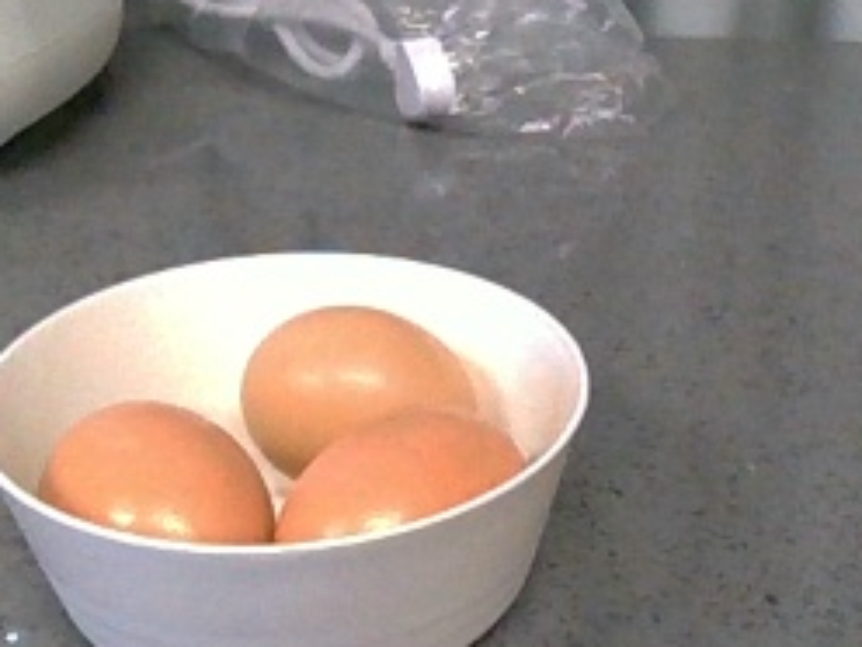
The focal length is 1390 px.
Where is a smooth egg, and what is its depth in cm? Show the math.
Pixel: (151, 471)
Opposite edges: (56, 444), (268, 498)
Apparent size = √((268 − 56)² + (498 − 444)²) = 219 px
Actual size ≈ 4.2 cm
Distance from the camera = focal length × actual size / apparent size = 1390 × 4.2 / 219 = 26.7 cm
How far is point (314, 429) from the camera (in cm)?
29.0
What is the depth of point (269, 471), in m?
0.308
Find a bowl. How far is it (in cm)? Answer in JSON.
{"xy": [352, 613], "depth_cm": 23.7}
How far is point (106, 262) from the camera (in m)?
0.436
